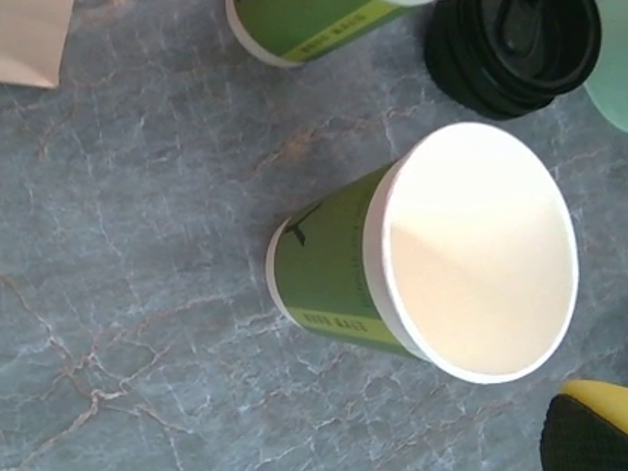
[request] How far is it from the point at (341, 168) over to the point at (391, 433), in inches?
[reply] 5.4 inches
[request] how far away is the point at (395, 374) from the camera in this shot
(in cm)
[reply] 32.1 centimetres
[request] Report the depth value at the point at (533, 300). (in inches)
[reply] 9.3 inches
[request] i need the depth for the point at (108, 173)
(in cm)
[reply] 25.3 centimetres
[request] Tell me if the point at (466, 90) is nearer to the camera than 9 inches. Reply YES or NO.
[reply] NO
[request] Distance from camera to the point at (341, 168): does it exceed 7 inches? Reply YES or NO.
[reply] YES
